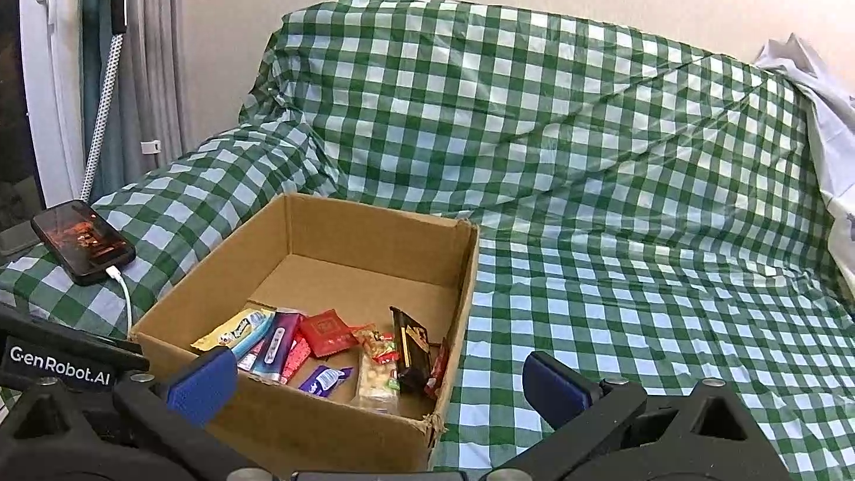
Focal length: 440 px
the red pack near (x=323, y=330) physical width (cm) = 4.8
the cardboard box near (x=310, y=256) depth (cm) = 64.9
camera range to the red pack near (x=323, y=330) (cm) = 49.2
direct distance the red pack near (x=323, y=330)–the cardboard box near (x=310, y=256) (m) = 0.181
